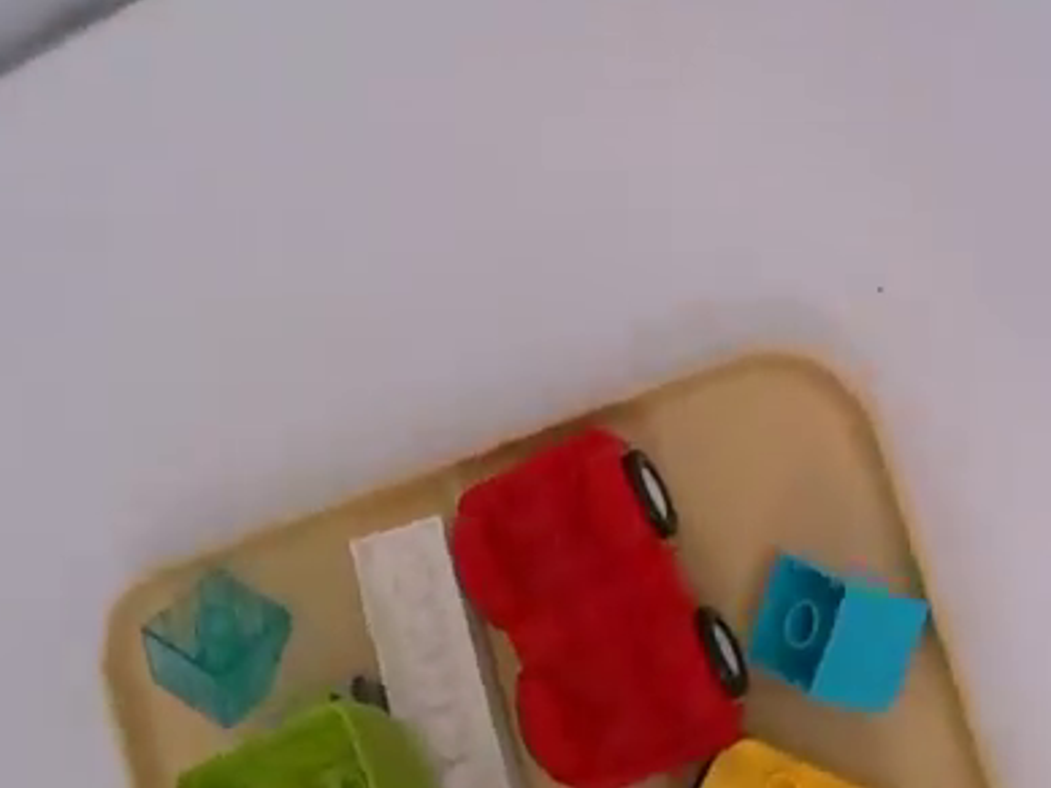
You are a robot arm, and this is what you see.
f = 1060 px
Tell me if the little blue block near (835,635) would slide into a 9 centimeters opening without touching the sides.
A. No
B. Yes
Answer: B
Let me know the depth of the little blue block near (835,635).
A. 81.0 centimeters
B. 27.1 centimeters
C. 140.2 centimeters
D. 46.8 centimeters
Answer: B
